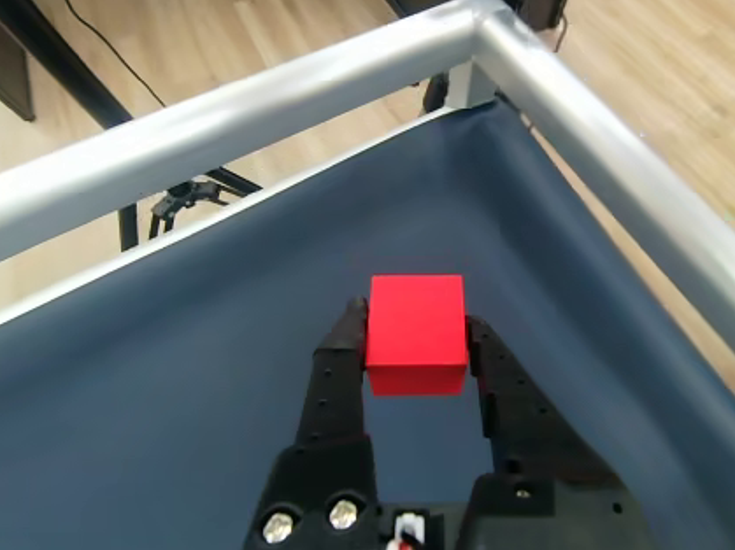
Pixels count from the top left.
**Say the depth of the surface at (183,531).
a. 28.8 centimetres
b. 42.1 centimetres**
a

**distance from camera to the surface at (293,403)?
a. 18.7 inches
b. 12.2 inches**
b

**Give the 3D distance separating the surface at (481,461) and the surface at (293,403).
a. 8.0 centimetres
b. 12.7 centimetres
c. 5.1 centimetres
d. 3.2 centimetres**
b

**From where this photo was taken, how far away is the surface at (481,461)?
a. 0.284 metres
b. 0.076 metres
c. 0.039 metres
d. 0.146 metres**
a

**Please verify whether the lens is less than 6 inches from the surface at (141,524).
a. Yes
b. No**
b

